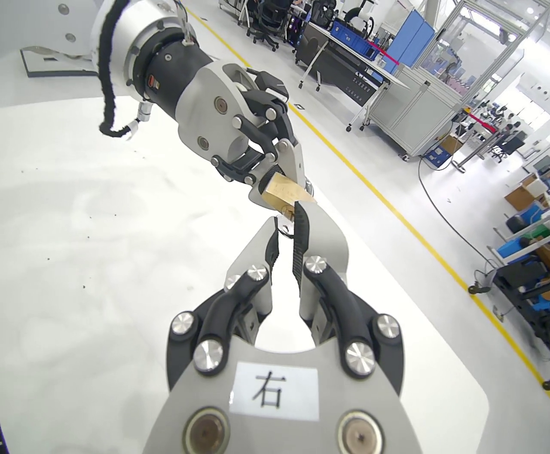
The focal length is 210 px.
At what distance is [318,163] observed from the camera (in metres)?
2.026

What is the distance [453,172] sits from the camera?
3.388 meters

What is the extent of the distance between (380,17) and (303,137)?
18.629 ft

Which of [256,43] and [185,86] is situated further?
[256,43]

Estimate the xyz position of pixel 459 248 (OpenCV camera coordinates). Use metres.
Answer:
(1.855, 0.323, 2.001)

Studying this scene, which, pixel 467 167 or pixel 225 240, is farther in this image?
pixel 467 167

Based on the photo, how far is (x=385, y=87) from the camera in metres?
2.617

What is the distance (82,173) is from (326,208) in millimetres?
493

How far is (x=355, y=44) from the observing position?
2.435m

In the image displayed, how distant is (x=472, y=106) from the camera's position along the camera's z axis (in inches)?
96.15

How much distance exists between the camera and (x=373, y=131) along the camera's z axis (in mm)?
3067

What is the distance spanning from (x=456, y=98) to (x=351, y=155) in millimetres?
1448

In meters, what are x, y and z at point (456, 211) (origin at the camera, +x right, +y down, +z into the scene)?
(2.280, -0.071, 2.511)

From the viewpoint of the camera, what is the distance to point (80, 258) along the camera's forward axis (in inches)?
10.53

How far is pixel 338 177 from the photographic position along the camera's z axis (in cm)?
199.9

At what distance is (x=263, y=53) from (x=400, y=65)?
2.288 metres

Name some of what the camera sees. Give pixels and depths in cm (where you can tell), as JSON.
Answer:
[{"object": "small brass padlock", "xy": [283, 192], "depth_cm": 18.4}, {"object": "small silver key", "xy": [283, 224]}]

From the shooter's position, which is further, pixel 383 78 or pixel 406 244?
pixel 383 78
